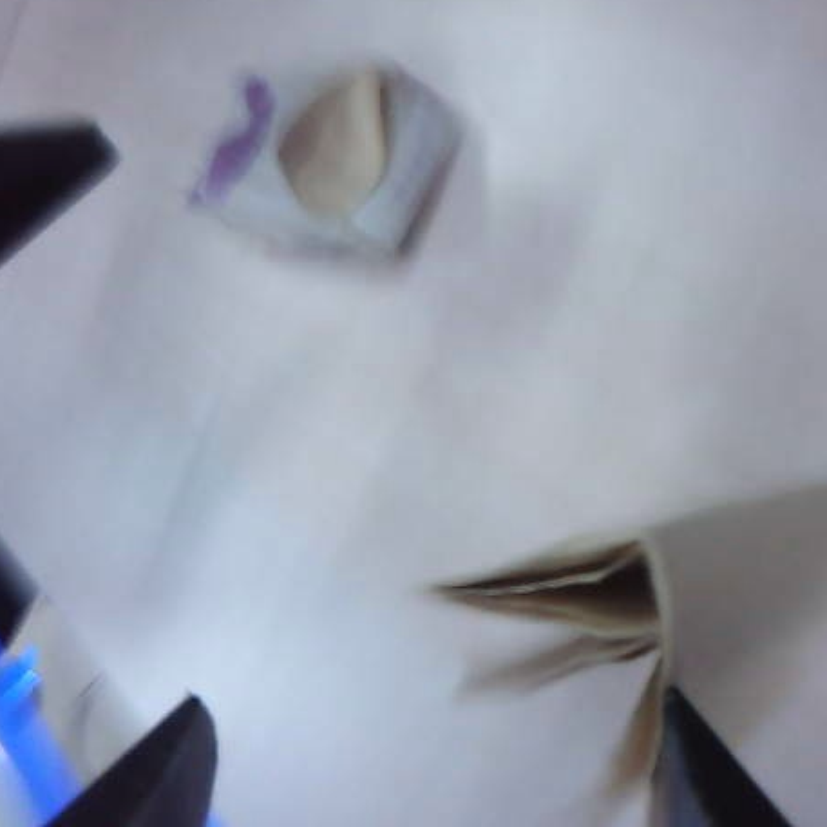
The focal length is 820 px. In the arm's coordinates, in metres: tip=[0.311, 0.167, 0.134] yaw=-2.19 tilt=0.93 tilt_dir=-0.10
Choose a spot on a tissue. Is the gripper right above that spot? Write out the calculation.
Tissue: pixel (655, 592)
Going straight down, the gripper lands at: (742, 654)
Gap right in the image ≈ -0.017 m
Gap up in the image ≈ 0.012 m
Image right, in the arm's axes = (cos(yaw), sin(yaw)) = (cos(-2.19), sin(-2.19)) = (-0.580, -0.814)
Image up, in the arm's axes = (-sin(yaw), cos(yaw)) = (0.814, -0.580)
Move = gap right × image right + gap up × image up = -0.017 × (-0.580, -0.814) + 0.012 × (0.814, -0.580) = (0.020, 0.007) m
New position = tip + move = (0.311, 0.167) + (0.020, 0.007) = (0.331, 0.174) m
Distance to move = √(0.020² + 0.007²) = 0.021 m
Lined up (within 0.02 m)? 0.021 ≥ 0.02, so no
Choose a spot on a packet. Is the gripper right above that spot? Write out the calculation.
Packet: pixel (332, 161)
Going straight down, the gripper lands at: (742, 654)
Gap right in the image ≈ -0.108 m
Gap up in the image ≈ 0.133 m
Image right, in the arm's axes = (cos(yaw), sin(yaw)) = (cos(-2.19), sin(-2.19)) = (-0.580, -0.814)
Image up, in the arm's axes = (-sin(yaw), cos(yaw)) = (0.814, -0.580)
Move = gap right × image right + gap up × image up = -0.108 × (-0.580, -0.814) + 0.133 × (0.814, -0.580) = (0.171, 0.011) m
New position = tip + move = (0.311, 0.167) + (0.171, 0.011) = (0.482, 0.178) m
Distance to move = √(0.171² + 0.011²) = 0.171 m
Lined up (within 0.02 m)? 0.171 ≥ 0.02, so no
